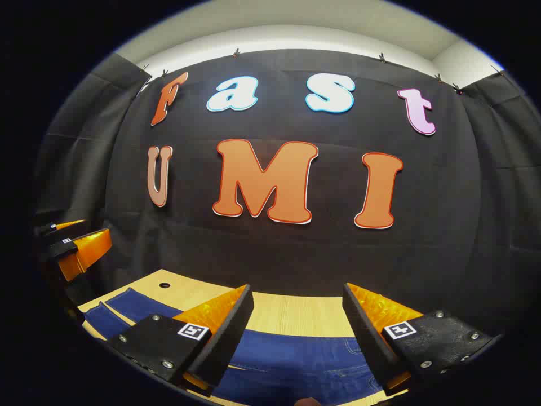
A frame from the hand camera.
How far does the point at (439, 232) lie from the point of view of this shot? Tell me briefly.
The distance between the lens and the point at (439, 232) is 45.7cm.
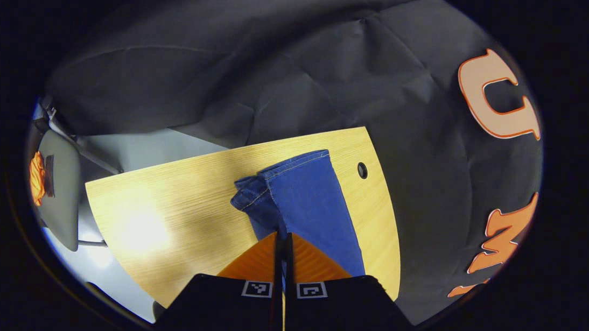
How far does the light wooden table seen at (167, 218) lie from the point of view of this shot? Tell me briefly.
The distance between the lens and the light wooden table seen at (167, 218) is 19.6cm.
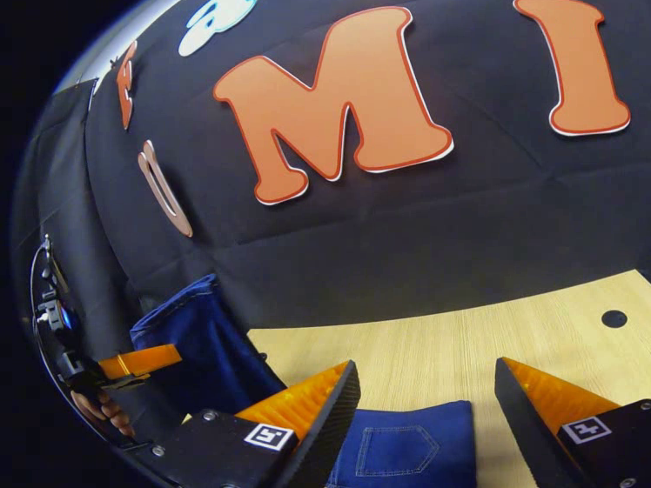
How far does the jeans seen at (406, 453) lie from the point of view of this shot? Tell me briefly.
The distance between the lens and the jeans seen at (406, 453) is 26.8cm.
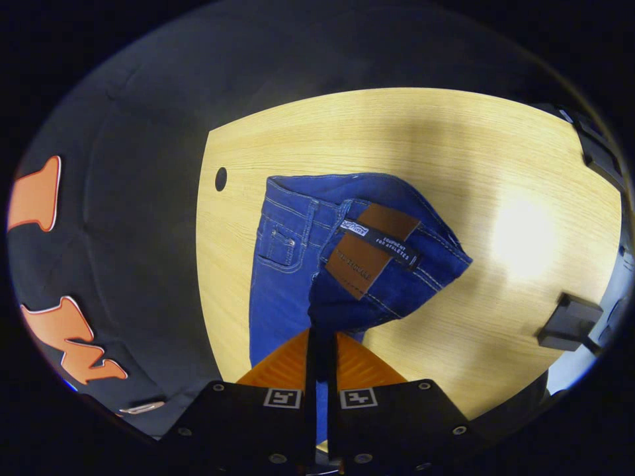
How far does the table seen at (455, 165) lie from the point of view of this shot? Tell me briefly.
The distance between the lens and the table seen at (455, 165) is 14.0cm.
